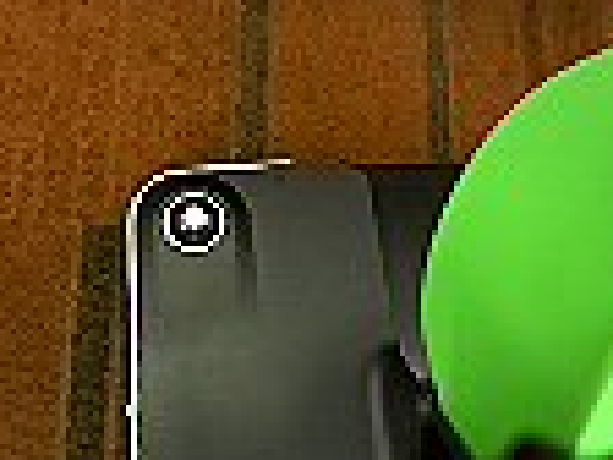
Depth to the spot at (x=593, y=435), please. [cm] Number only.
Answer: 14.8
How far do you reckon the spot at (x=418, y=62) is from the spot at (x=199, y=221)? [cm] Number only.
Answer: 57.6
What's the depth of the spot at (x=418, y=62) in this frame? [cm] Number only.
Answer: 86.1
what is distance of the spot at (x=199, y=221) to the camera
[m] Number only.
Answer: 0.459
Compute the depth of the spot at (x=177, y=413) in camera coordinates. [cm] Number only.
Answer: 42.8
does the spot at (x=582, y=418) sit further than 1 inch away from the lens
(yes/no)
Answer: Yes
